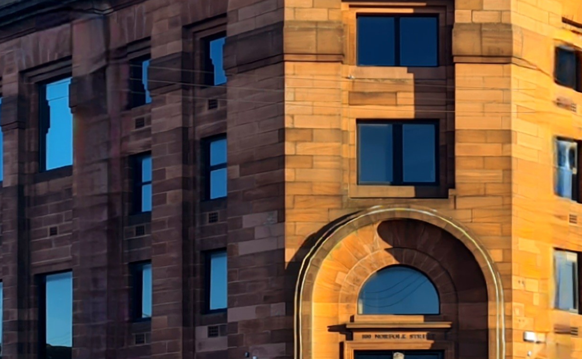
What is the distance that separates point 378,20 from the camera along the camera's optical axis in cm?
4031

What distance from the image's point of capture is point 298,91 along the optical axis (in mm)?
39295

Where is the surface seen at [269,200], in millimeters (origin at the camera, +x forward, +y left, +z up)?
(39556, 525, -522)

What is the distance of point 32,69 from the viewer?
155 feet

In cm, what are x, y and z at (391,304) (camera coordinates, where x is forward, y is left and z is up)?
(3909, -243, -303)

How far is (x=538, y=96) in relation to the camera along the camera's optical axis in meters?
40.3

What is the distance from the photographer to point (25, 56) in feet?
155

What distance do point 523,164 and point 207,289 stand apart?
8.82 metres

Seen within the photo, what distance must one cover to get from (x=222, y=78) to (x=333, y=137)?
4.26 metres

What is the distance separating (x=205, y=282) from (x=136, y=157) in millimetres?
4573

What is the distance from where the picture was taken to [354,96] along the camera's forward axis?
3956 cm

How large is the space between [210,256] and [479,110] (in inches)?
319

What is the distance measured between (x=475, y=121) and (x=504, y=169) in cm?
137

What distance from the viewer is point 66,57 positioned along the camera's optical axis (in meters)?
46.2

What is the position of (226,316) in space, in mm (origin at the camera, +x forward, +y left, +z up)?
(40590, 1618, -3436)

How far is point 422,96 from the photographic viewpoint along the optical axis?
39.6m

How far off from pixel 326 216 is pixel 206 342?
16.0 feet

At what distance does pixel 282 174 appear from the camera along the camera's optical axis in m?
39.3
